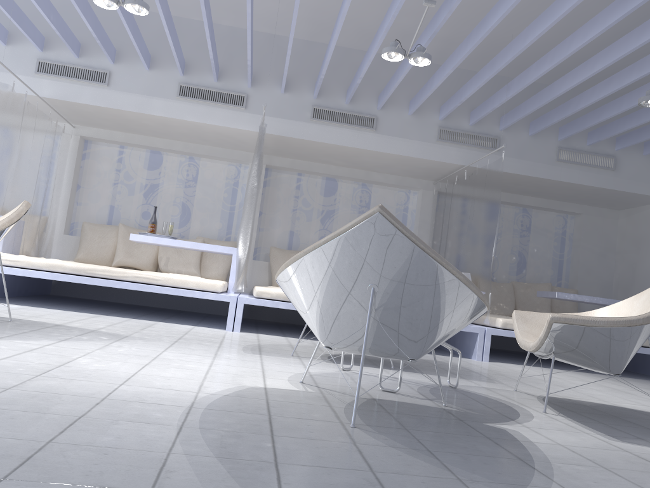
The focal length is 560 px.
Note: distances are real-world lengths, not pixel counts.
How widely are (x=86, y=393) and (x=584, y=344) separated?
2155 mm

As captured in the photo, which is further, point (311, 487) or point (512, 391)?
point (512, 391)

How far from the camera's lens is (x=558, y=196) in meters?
7.12

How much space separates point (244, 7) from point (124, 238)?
2.87 m

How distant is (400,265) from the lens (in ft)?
6.55

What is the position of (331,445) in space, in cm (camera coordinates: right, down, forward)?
(2, 57, 161)

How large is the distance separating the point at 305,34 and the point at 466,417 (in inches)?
185

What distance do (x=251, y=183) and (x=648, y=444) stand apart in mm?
3574

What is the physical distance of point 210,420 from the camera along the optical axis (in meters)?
1.71

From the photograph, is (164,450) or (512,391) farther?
(512,391)

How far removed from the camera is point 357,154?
20.7ft

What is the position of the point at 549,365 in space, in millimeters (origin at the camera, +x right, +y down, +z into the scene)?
(2195, 1189, 5507)

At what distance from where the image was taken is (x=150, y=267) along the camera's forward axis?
650 cm

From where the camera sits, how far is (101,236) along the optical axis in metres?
6.47

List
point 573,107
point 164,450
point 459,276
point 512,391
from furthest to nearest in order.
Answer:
point 573,107 > point 512,391 > point 459,276 > point 164,450

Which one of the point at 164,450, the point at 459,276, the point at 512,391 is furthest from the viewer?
the point at 512,391

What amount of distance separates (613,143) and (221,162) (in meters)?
4.64

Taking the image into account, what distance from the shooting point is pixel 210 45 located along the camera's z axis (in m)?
4.98

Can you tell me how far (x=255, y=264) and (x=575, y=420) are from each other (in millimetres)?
4719

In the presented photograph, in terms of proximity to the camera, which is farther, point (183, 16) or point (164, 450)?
point (183, 16)

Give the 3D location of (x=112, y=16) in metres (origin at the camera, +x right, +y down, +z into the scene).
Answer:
(-2.19, -2.34, 5.79)

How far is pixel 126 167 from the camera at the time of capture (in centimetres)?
688

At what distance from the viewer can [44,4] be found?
475cm
